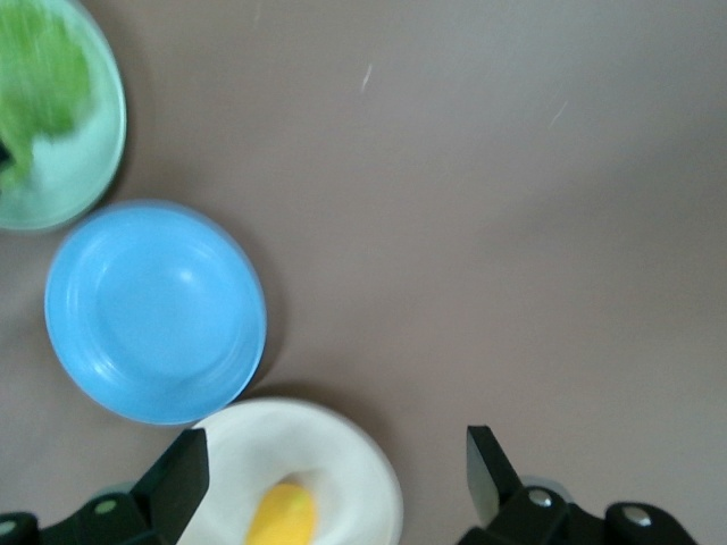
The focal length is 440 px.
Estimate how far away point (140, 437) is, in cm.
43.1
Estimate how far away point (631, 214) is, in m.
0.364
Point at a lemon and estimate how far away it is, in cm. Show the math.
Pixel: (284, 521)
Endpoints: (256, 514), (315, 514)
Apparent size = 315 − 256 = 59 px
Real size ≈ 5.3 cm
Distance from the camera = focal length × real size / apparent size = 440 × 5.3 / 59 = 39.5 cm
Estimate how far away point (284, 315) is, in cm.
39.8
